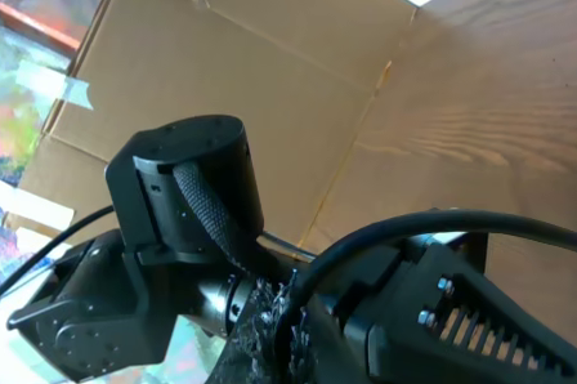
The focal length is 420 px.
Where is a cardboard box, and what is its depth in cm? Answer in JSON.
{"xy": [246, 31], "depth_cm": 88.4}
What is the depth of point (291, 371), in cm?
6.4
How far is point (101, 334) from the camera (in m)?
0.208
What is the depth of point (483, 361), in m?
0.137
